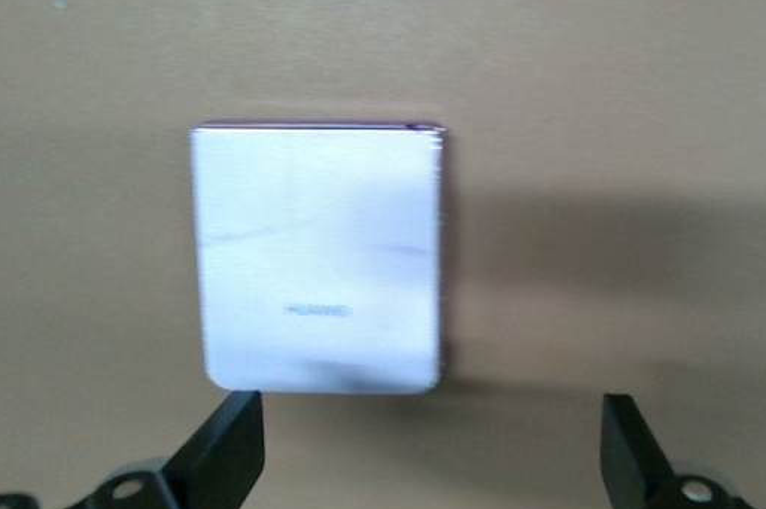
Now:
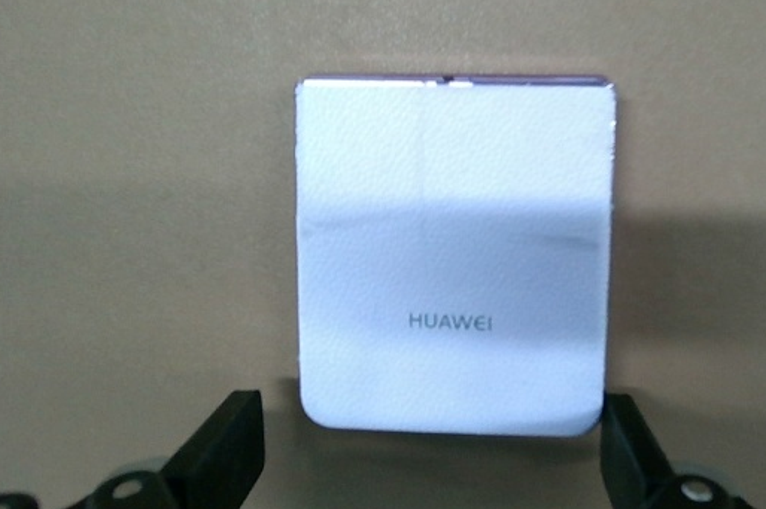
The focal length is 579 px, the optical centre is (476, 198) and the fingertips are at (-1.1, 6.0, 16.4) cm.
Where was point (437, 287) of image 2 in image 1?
[307, 285]
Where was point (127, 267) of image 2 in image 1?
[64, 248]
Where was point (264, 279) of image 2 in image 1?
[176, 264]
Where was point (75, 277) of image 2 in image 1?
[19, 255]
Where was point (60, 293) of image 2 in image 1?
[6, 267]
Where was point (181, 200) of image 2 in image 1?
[109, 200]
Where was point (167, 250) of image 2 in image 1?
[97, 238]
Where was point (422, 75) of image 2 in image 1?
[291, 121]
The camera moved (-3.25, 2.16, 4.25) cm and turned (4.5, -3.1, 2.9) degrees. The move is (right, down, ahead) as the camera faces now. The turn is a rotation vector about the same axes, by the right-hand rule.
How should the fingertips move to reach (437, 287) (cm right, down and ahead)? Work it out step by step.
Match in image 1: (307, 285)
Lens distortion: small
Without the rotation = (307, 285) rotated by (-4.5, 3.1, -2.9) degrees = (344, 338)
Shift in x = 344 - 437 = -93 px
Pixels from centre = 344 - 476 = -132 px
Depth = (focal length * move right - pixels from centre * move ahead) / shift = (579 * (-3.25) - (-132) * 4.25) / (-93) = (-1881.75 - (-561)) / (-93) = -1320.75 / (-93) = 14.2 cm
Right of the camera = (x - centre x) * depth / focal length = (437 - 476) * 14.2 / 579 = -1.0 cm
Down from the camera = (y - centre y) * depth / focal length = (287 - 198) * 14.2 / 579 = 2.2 cm
Offset = (right, down, depth) - fingertips = (-1.0, 2.2, 14.2) - (-1.1, 6.0, 16.4) = (0.1, -3.8, -2.2) cm
Would the fingertips close on that exact spot? no
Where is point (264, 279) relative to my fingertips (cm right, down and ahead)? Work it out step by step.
Match in image 1: (176, 264)
Lens distortion: small
Without the rotation = (176, 264) rotated by (-4.5, 3.1, -2.9) degrees = (216, 322)
Shift in x = 216 - 264 = -48 px
Pixels from centre = 216 - 476 = -260 px
Depth = (focal length * move right - pixels from centre * move ahead) / shift = (579 * (-3.25) - (-260) * 4.25) / (-48) = (-1881.75 - (-1105)) / (-48) = -776.75 / (-48) = 16.2 cm
Right of the camera = (x - centre x) * depth / focal length = (264 - 476) * 16.2 / 579 = -5.9 cm
Down from the camera = (y - centre y) * depth / focal length = (279 - 198) * 16.2 / 579 = 2.3 cm
Offset = (right, down, depth) - fingertips = (-5.9, 2.3, 16.2) - (-1.1, 6.0, 16.4) = (-4.8, -3.7, -0.2) cm
Would the fingertips close on that exact spot? no
